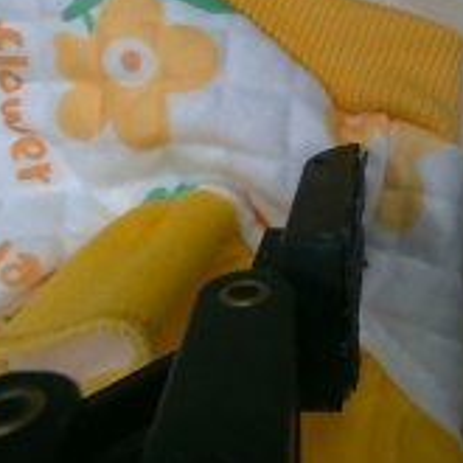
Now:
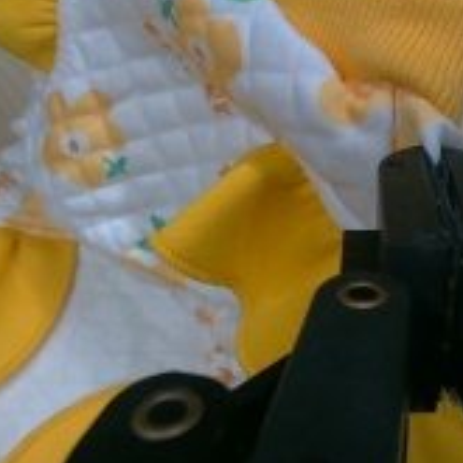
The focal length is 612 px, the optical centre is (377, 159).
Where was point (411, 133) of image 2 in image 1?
moved
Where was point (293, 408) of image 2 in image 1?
on the gripper
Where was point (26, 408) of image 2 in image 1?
out of view
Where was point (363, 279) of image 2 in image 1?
on the gripper
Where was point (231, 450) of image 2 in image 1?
on the gripper
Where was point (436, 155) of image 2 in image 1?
on the gripper
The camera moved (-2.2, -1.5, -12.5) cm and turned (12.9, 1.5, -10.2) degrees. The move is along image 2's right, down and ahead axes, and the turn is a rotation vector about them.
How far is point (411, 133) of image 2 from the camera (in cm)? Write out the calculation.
Same point in image 1: it moved, so can't triangulate
Estimated depth ≈ 9.2 cm
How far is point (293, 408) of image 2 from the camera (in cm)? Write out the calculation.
Same point in image 1: it moves with the camera, so can't triangulate
Estimated depth ≈ 5.3 cm
